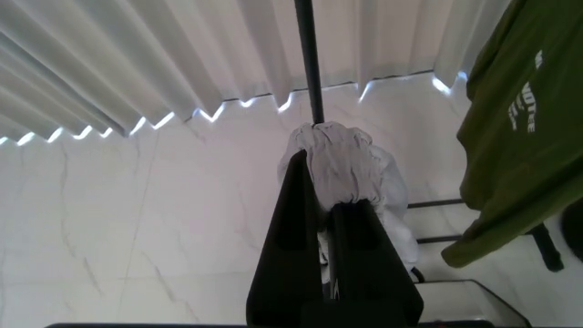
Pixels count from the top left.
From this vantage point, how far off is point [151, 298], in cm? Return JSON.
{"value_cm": 121.6}

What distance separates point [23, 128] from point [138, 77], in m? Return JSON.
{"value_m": 0.927}

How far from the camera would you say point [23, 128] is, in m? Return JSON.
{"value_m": 1.686}

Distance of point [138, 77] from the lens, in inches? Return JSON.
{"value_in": 53.1}

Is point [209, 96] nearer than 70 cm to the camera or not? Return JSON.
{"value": false}

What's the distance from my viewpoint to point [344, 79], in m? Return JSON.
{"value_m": 1.483}

